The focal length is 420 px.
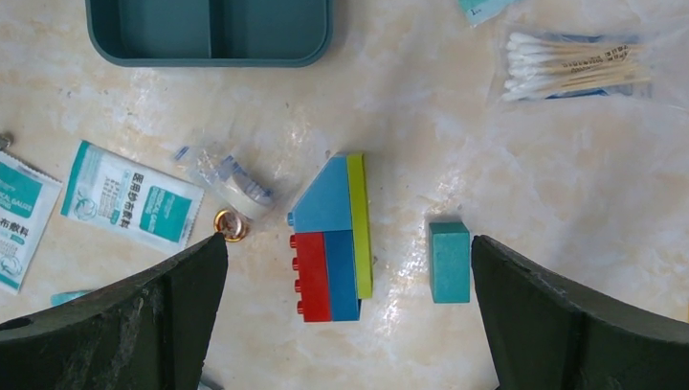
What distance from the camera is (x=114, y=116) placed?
303 millimetres

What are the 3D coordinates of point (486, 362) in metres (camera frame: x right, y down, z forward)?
(0.109, 0.128, 0.315)

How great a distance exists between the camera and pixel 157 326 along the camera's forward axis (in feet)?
0.320

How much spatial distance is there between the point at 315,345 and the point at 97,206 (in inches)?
7.72

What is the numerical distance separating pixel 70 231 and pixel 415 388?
0.965ft

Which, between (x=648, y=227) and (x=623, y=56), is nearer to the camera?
(x=623, y=56)

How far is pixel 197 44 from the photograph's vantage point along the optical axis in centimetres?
28.6

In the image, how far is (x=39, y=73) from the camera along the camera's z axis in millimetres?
302

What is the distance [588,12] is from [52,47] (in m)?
0.371

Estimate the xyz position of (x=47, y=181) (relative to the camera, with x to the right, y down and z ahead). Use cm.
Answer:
(-22.4, -1.0, 31.7)

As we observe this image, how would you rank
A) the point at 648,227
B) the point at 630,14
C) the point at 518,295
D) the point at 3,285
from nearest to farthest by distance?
the point at 518,295, the point at 630,14, the point at 648,227, the point at 3,285

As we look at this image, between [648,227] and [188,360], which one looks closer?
[188,360]

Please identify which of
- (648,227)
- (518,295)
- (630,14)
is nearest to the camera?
(518,295)

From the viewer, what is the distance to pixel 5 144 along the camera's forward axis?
313mm

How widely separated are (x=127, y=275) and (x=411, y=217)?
0.224 meters

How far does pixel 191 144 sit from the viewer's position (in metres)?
0.302

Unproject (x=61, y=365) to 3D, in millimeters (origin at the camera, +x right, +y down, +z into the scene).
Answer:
(-44, 27, 66)

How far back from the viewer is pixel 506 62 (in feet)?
0.889

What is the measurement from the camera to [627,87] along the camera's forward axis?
10.48 inches

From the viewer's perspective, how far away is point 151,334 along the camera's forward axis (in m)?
0.095

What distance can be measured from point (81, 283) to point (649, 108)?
0.436m

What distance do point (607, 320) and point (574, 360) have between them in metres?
0.011

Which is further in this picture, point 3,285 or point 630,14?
point 3,285
